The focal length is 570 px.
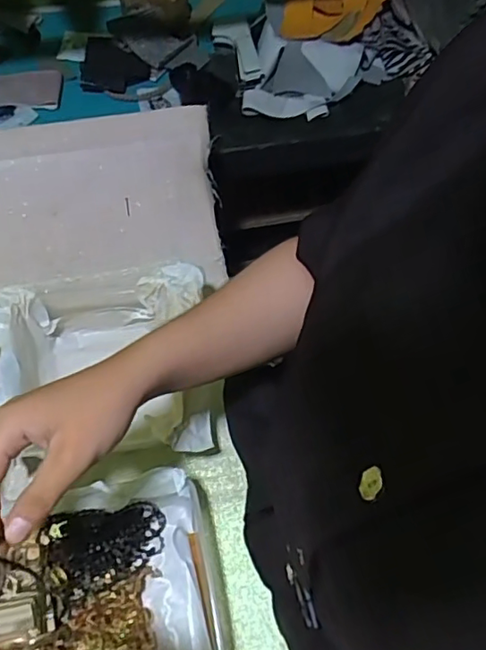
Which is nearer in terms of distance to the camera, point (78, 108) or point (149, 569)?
point (149, 569)

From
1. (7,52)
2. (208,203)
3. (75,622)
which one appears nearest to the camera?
(75,622)

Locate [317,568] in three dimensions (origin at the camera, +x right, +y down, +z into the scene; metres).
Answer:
(0.037, 0.122, 0.292)

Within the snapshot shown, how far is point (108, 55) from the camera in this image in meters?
0.953

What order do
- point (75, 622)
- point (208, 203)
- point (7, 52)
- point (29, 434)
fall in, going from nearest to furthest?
point (29, 434)
point (75, 622)
point (208, 203)
point (7, 52)

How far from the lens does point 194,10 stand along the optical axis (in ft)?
3.326

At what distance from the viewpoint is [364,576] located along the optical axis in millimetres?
249

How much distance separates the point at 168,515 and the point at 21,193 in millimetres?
420

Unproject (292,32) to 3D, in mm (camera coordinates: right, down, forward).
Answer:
(79, -467, 889)

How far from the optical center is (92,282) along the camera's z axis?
65.5 cm

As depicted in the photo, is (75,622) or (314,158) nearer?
(75,622)

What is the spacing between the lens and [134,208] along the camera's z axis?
689 mm

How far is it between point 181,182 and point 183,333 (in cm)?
38.2

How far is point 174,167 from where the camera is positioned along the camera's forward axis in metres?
0.713

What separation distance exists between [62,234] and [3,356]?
0.207 meters

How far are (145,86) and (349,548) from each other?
87.4 cm

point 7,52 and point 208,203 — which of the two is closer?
point 208,203

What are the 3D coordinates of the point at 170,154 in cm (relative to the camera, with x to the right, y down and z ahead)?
(-9.2, -21.7, 71.3)

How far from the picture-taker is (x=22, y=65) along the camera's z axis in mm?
945

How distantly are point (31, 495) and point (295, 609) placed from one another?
212 mm

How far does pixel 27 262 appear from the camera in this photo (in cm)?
65.7

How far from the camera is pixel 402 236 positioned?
0.279 m

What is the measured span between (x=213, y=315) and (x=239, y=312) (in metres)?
0.018
